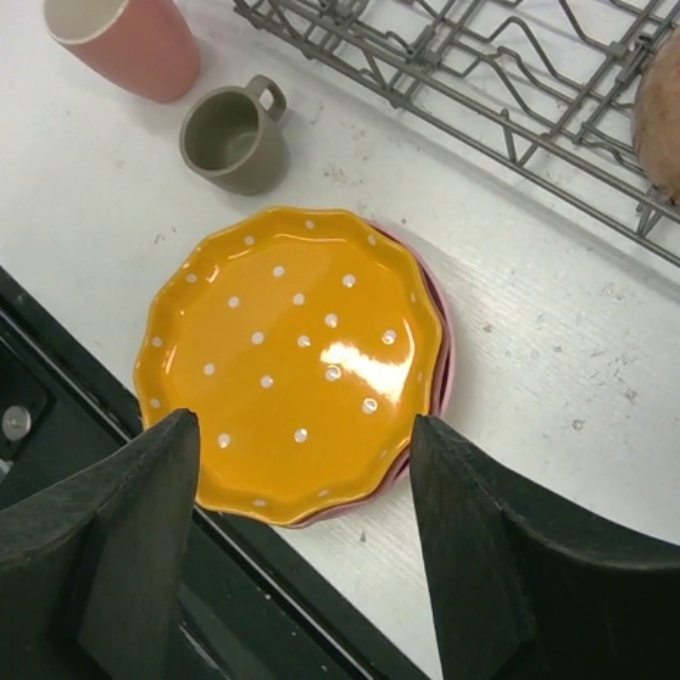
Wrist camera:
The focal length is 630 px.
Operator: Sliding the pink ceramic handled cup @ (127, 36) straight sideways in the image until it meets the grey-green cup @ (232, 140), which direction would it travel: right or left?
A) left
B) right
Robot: B
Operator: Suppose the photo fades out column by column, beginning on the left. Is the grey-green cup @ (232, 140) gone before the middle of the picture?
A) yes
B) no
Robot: A
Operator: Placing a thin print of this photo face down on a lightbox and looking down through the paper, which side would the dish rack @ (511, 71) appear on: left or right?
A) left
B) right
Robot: A
